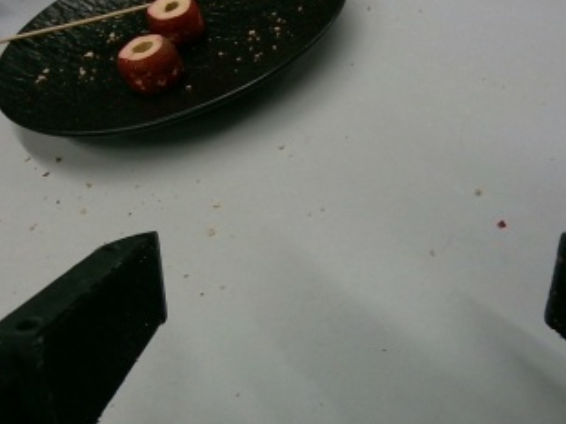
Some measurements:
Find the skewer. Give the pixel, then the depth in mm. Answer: [50, 28], 264 millimetres
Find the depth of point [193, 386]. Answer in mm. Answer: 125 millimetres
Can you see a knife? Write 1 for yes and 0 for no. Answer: 0
